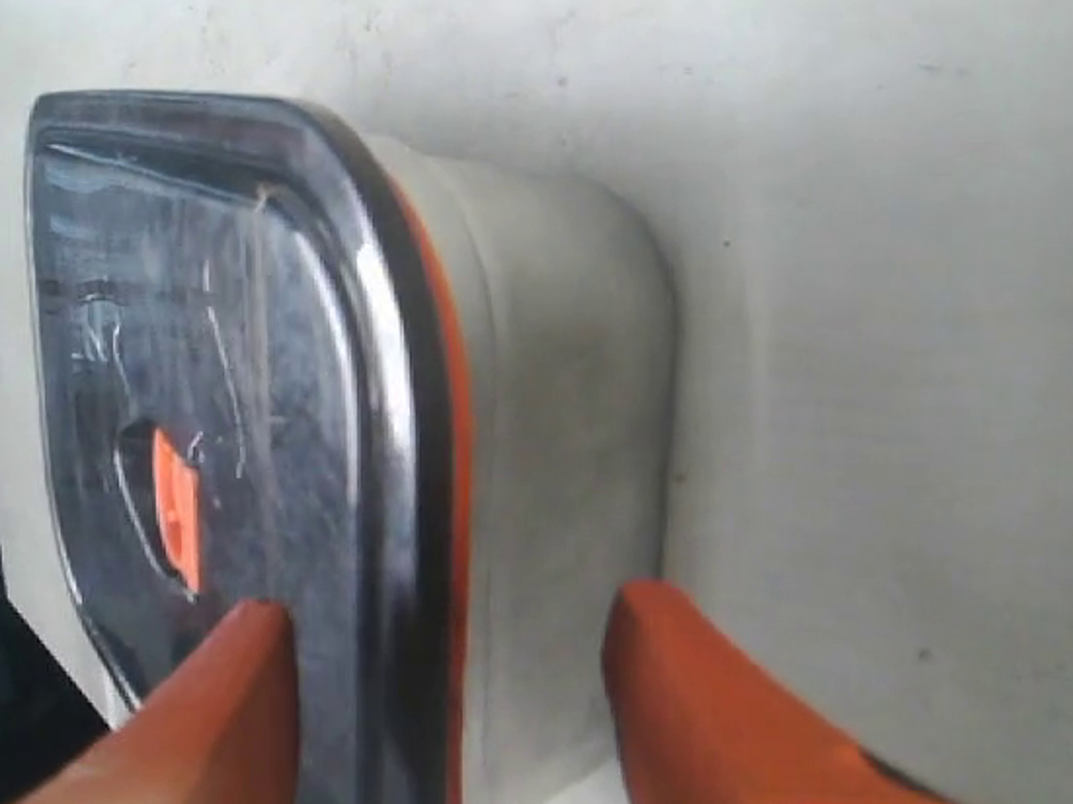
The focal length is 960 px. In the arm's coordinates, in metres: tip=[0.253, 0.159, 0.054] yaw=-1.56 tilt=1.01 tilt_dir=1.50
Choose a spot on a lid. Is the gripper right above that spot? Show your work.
Lid: pixel (246, 383)
Spot straight below the gripper: (851, 544)
Offset right in the picture ≈ -0.063 m
Offset up in the picture ≈ 0.024 m
Picture right, in the arm's axes = (cos(yaw), sin(yaw)) = (cos(-1.56), sin(-1.56)) = (0.011, -1.000)
Picture up, in the arm's axes = (-sin(yaw), cos(yaw)) = (1.000, 0.011)
Move = offset right × picture right + offset up × picture up = -0.063 × (0.011, -1.000) + 0.024 × (1.000, 0.011) = (0.023, 0.063) m
Target = tip + move = (0.253, 0.159) + (0.023, 0.063) = (0.276, 0.222) m
Length of the move = √(0.023² + 0.063²) = 0.067 m
Lined up (within 0.02 m)? 0.067 ≥ 0.02, so no
